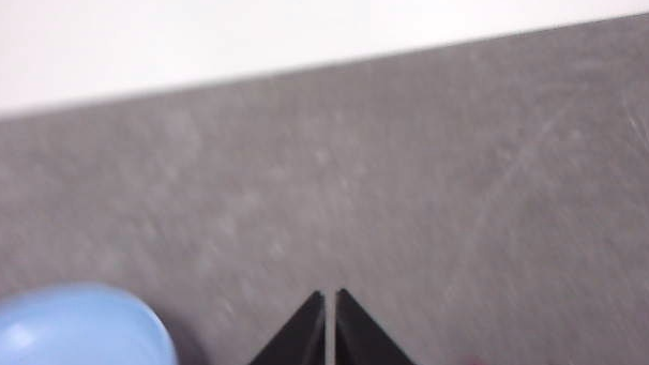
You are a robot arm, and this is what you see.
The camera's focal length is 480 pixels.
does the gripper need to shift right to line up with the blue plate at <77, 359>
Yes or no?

No

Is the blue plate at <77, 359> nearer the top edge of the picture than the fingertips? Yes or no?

No

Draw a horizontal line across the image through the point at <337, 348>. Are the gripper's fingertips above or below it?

Above

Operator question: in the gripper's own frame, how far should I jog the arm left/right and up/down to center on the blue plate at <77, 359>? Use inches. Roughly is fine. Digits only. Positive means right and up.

[-6, -5]

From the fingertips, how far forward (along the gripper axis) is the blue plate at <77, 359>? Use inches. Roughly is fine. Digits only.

5

